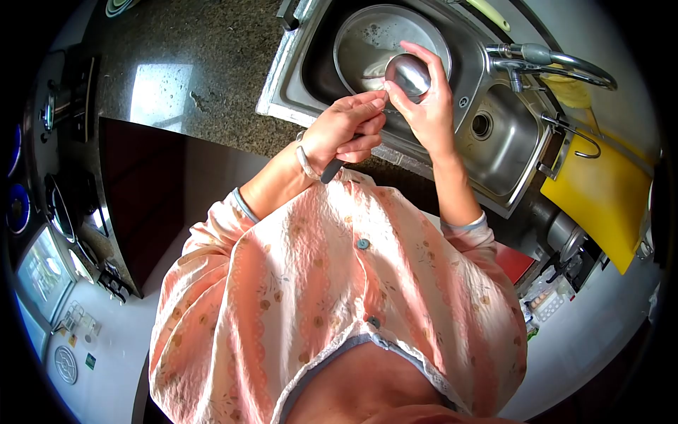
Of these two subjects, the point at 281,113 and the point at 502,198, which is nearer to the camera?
the point at 281,113

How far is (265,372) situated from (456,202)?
1.018ft

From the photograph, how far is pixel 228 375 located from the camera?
10.8 centimetres

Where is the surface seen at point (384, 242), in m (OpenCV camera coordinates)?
(0.049, 0.031, 0.229)

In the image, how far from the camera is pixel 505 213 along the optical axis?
0.592 m

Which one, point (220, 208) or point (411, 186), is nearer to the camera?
point (220, 208)

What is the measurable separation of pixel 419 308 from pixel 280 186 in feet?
0.670

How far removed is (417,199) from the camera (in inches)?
21.69

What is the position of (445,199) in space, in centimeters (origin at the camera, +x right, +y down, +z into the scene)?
(16.2, -2.2, 30.3)

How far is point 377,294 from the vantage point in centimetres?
17.9

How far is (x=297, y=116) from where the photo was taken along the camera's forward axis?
0.415 metres

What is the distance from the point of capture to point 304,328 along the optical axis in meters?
0.152

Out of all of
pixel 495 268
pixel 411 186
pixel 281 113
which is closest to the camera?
pixel 495 268

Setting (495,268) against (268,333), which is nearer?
(268,333)

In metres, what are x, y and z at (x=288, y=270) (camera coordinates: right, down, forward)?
(-0.047, 0.052, 0.188)

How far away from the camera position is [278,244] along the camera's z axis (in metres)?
0.214

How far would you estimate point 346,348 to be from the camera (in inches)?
5.69

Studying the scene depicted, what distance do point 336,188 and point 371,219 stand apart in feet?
0.210

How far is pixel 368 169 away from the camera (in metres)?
0.486

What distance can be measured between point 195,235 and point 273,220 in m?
0.129

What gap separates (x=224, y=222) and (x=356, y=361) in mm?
228

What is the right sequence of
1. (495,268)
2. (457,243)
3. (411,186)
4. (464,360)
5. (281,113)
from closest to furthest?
(464,360)
(495,268)
(457,243)
(281,113)
(411,186)

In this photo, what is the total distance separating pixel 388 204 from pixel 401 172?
0.753 feet
